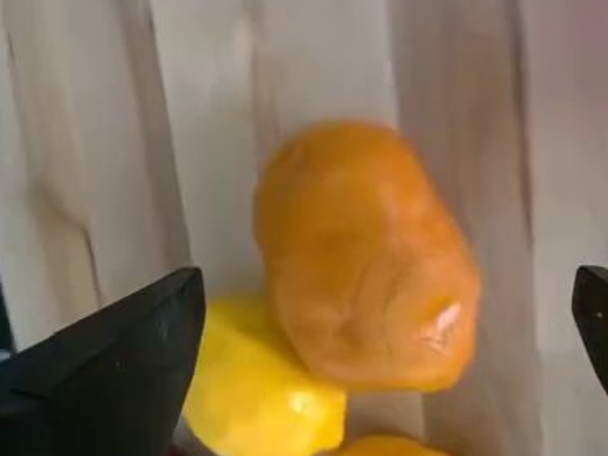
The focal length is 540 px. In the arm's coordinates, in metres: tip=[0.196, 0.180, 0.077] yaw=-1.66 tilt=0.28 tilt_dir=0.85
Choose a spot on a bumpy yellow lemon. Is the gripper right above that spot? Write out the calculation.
Bumpy yellow lemon: pixel (264, 412)
Spot straight below the gripper: (421, 238)
Gap right in the picture ≈ -0.048 m
Gap up in the picture ≈ -0.060 m
Picture right, in the arm's axes = (cos(yaw), sin(yaw)) = (cos(-1.66), sin(-1.66)) = (-0.089, -0.996)
Picture up, in the arm's axes = (-sin(yaw), cos(yaw)) = (0.996, -0.089)
Move = gap right × picture right + gap up × picture up = -0.048 × (-0.089, -0.996) + (-0.060) × (0.996, -0.089) = (-0.055, 0.053) m
New position = tip + move = (0.196, 0.180) + (-0.055, 0.053) = (0.141, 0.233) m
Length of the move = √((-0.055)² + 0.053²) = 0.076 m
Lined up (within 0.02 m)? 0.076 ≥ 0.02, so no
